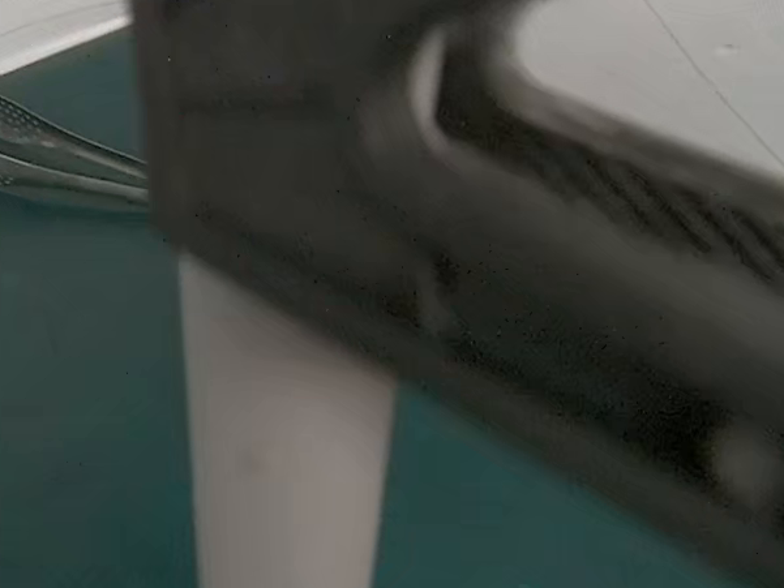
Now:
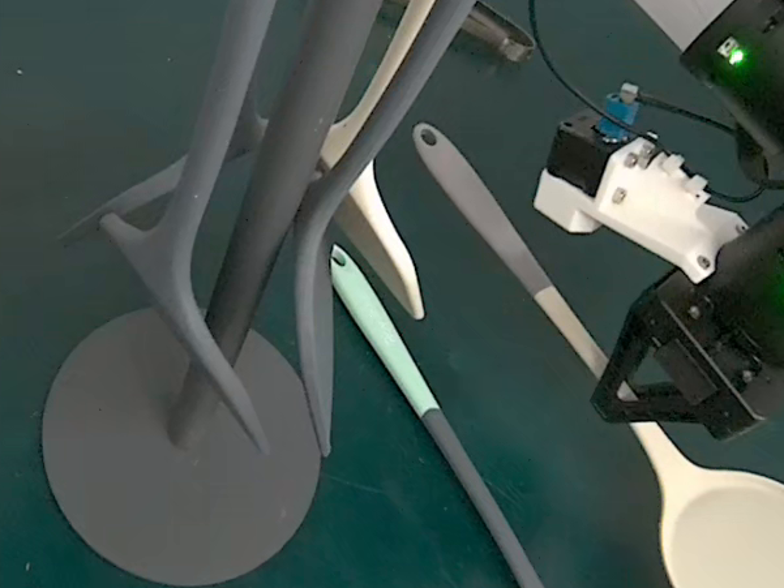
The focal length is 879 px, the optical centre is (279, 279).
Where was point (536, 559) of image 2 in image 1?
out of view
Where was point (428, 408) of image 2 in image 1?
out of view
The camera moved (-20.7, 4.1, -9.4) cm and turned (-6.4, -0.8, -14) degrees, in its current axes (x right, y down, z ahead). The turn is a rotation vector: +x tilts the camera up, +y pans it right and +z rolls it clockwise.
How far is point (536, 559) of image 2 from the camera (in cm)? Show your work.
Match in image 1: out of view, so can't triangulate
Depth by eye ≈ 45.0 cm
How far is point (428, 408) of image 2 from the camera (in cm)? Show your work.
Match in image 1: out of view, so can't triangulate
Depth by eye ≈ 47.1 cm
